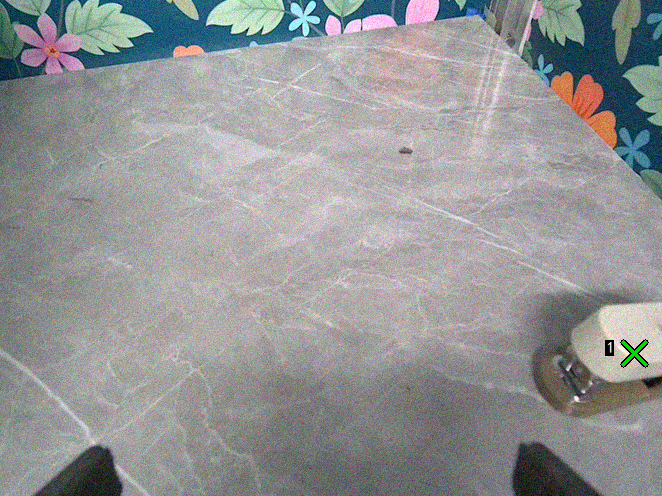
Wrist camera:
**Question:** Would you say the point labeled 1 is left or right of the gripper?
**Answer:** right

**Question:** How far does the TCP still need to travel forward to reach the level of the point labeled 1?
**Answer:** 0.046 metres

